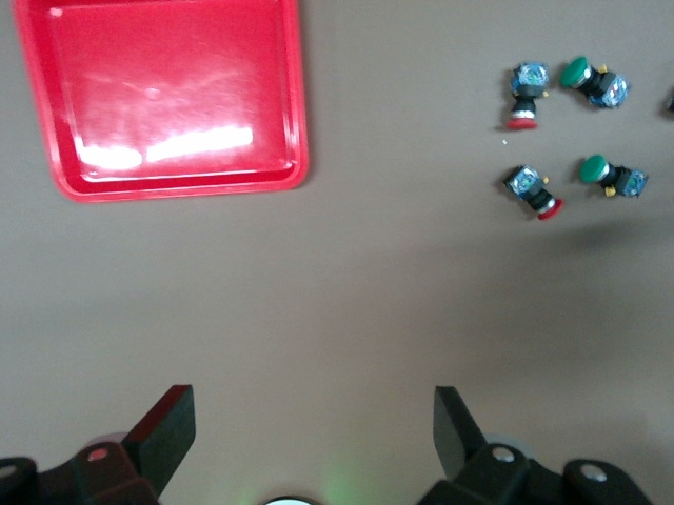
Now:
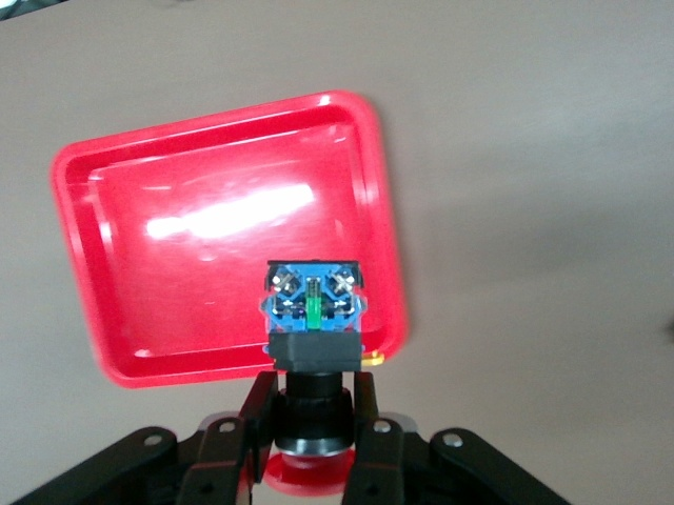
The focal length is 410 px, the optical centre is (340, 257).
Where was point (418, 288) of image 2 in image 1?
[320, 140]
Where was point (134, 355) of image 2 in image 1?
[84, 178]
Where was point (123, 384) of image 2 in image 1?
[73, 198]
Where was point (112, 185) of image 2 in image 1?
[72, 23]
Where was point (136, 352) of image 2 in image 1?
[86, 176]
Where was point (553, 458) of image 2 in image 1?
[409, 281]
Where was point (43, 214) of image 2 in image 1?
[1, 40]
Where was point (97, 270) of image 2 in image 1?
[54, 97]
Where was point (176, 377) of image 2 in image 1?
[120, 193]
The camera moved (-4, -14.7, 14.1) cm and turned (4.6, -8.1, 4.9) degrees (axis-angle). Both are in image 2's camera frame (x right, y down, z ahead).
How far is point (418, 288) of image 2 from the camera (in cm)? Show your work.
Match in image 1: (320, 140)
Lens distortion: small
Corrected for the turn = (320, 140) rotated by (-4.6, 8.1, -4.9) degrees = (369, 174)
Parallax in y = 174 - 288 = -114 px
Pixels from centre = 174 - 257 = -83 px
Depth = (focal length × move down - pixels from centre × move ahead) / parallax = (410 × (-14.7) - (-83) × 14.1) / (-114) = (-6027 - (-1170.3)) / (-114) = -4856.7 / (-114) = 42.6 cm
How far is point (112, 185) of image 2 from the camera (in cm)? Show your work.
Match in image 1: (72, 23)
Lens distortion: small
Corrected for the turn = (72, 23) rotated by (-4.6, 8.1, -4.9) degrees = (141, 99)
Parallax in y = 99 - 185 = -86 px
Pixels from centre = 99 - 257 = -158 px
Depth = (focal length × move down - pixels from centre × move ahead) / parallax = (410 × (-14.7) - (-158) × 14.1) / (-86) = (-6027 - (-2227.8)) / (-86) = -3799.2 / (-86) = 44.2 cm
